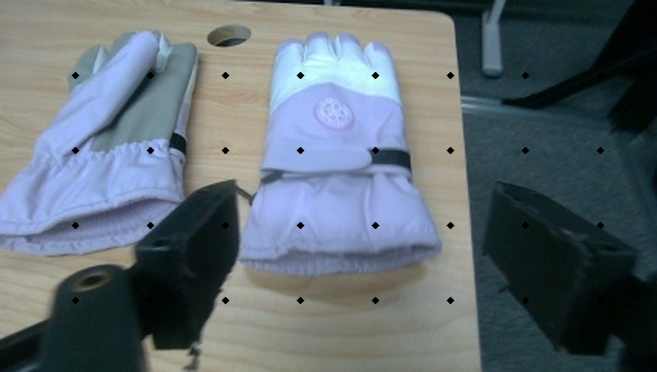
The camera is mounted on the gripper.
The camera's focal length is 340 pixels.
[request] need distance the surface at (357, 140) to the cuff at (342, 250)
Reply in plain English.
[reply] Estimated: 8.2 centimetres.
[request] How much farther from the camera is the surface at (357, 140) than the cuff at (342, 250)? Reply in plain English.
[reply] Roughly 4.7 centimetres.
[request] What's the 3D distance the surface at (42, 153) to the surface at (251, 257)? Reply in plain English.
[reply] Estimated: 17.3 centimetres.
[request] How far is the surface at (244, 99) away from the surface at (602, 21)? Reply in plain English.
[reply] My estimate is 195.5 centimetres.
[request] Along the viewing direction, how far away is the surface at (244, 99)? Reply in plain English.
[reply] It's about 30.6 centimetres away.
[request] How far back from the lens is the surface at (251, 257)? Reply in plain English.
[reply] The depth is 18.9 centimetres.
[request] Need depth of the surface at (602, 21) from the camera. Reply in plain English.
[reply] 154.5 centimetres or so.
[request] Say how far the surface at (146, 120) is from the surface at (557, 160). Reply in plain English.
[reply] Estimated: 115.8 centimetres.
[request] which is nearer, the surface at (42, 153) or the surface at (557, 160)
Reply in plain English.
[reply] The surface at (42, 153), I think.
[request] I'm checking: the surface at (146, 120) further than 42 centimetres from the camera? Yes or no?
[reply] no
